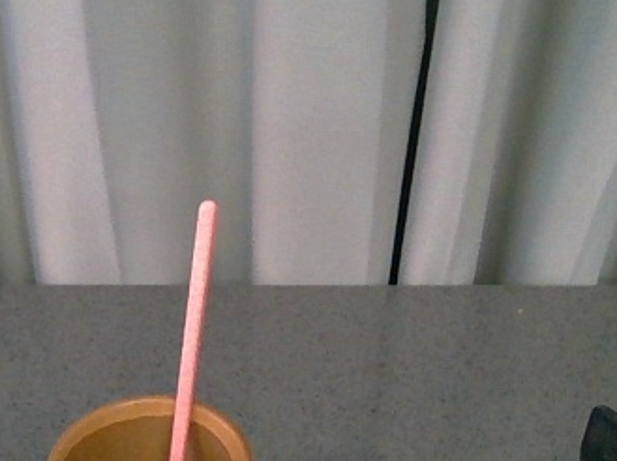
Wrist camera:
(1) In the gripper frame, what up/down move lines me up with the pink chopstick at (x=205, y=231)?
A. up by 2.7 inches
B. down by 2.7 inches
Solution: B. down by 2.7 inches
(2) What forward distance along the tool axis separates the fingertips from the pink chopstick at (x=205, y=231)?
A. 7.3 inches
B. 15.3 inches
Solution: A. 7.3 inches
